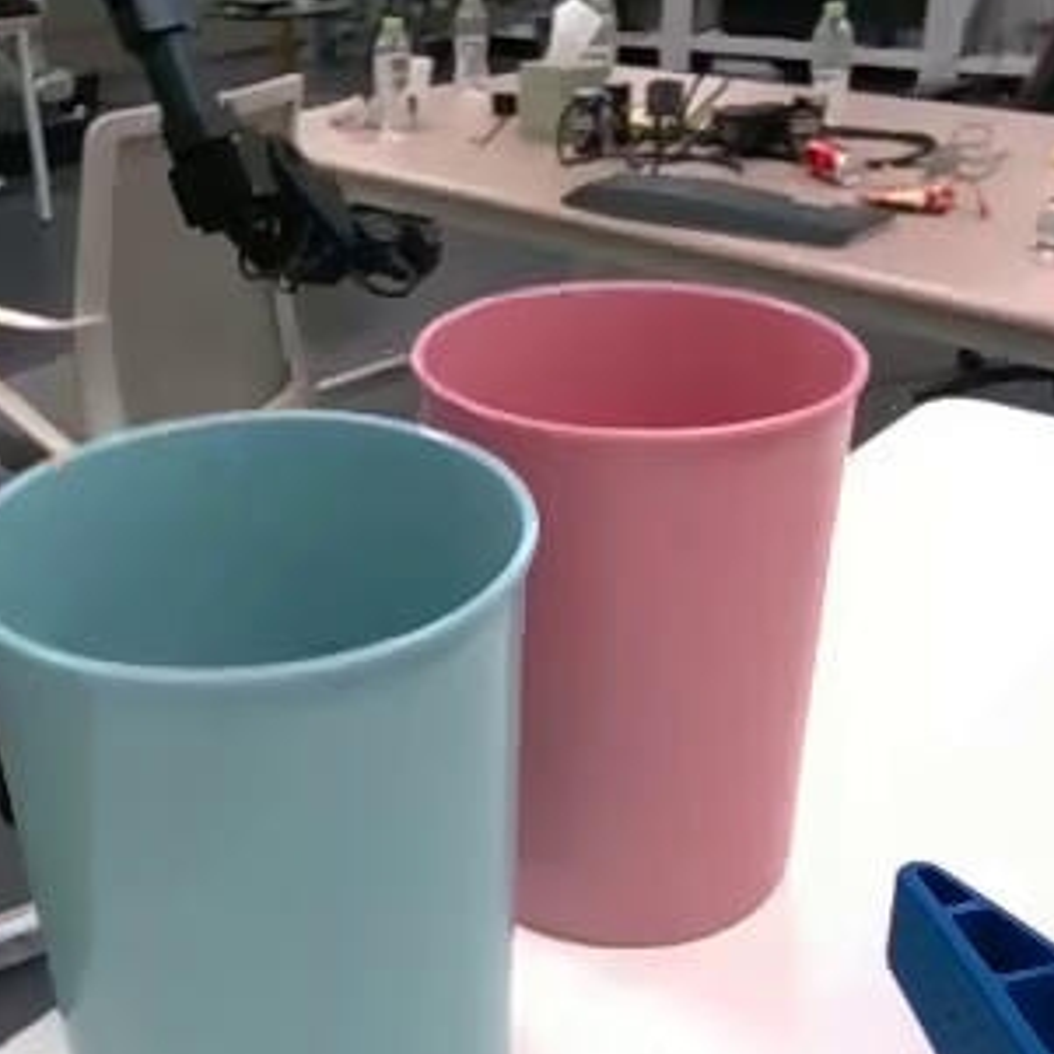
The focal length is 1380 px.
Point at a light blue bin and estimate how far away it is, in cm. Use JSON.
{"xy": [260, 751], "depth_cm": 32.8}
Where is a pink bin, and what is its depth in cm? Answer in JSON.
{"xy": [688, 488], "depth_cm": 44.2}
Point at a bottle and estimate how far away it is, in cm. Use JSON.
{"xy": [831, 50], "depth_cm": 238.4}
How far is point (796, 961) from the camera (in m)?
0.531
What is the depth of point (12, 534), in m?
0.414
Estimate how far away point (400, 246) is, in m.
0.824
